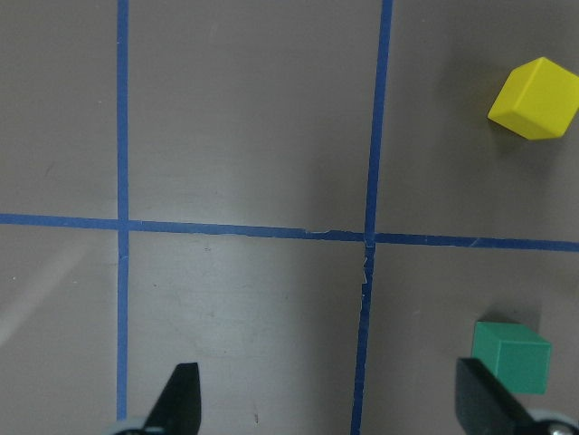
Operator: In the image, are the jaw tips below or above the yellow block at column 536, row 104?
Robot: Below.
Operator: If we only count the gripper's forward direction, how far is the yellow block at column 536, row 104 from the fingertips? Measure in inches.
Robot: Roughly 8.2 in.
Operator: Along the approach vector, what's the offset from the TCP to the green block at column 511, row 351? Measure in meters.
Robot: Roughly 0.211 m.
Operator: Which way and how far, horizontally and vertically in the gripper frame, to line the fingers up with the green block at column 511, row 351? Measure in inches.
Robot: Right by 7.2 in, down by 3.4 in.
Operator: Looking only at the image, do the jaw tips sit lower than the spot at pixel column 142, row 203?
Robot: Yes.
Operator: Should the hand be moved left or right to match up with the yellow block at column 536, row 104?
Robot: Right.
